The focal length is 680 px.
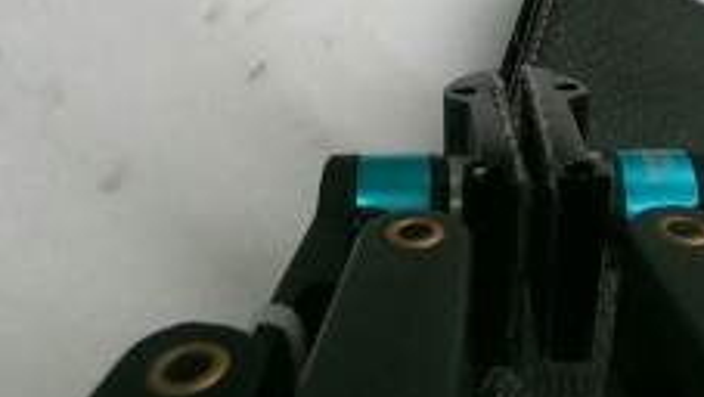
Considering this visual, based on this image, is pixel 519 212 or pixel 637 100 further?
pixel 637 100

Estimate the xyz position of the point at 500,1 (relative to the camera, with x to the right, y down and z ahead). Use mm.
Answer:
(33, -43, 143)

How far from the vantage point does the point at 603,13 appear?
12.5cm

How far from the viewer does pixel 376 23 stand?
13.6cm

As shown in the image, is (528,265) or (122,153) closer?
(528,265)

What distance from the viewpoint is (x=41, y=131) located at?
119 millimetres

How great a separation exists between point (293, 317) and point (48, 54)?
0.077 m

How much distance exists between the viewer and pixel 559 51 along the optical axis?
11.8 cm

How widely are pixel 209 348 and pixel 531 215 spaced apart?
0.047 meters

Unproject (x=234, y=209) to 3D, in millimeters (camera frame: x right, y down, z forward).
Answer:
(-19, 2, 119)

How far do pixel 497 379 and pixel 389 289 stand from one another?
0.110 feet

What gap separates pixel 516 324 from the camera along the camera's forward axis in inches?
3.56

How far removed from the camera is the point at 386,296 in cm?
6.8

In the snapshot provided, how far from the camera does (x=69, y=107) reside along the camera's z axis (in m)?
0.121

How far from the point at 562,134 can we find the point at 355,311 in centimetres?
4.3

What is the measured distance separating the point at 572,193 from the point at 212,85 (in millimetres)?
72

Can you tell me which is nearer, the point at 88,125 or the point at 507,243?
the point at 507,243

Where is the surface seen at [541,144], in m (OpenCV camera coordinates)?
(0.026, -0.008, 0.091)

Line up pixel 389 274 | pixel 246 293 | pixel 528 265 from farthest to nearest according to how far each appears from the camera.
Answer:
pixel 246 293 > pixel 528 265 > pixel 389 274

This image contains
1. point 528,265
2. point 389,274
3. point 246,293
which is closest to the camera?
point 389,274

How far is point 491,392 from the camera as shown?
9.2cm

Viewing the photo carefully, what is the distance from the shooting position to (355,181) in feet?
0.307

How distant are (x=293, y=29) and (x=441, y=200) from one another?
59 millimetres
